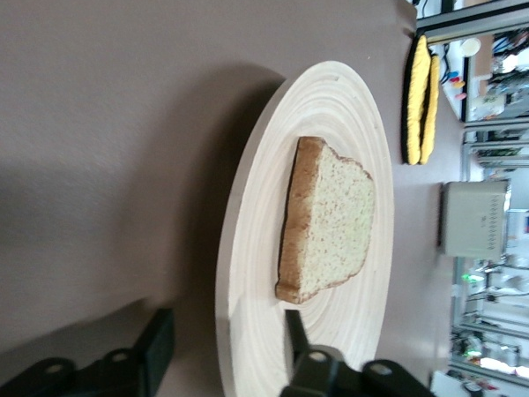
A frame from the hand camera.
Side offset from my fingertips to the plate at (328, 103)? Give it in inches. Format: JSON Positive means right.
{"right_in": 2.7}
What advance is still needed to bring the fingertips level with the plate at (328, 103)? Give it in inches. Format: JSON
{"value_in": 4.1}
up or down in the picture so the gripper points at the plate at (328, 103)
Format: JSON
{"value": "up"}
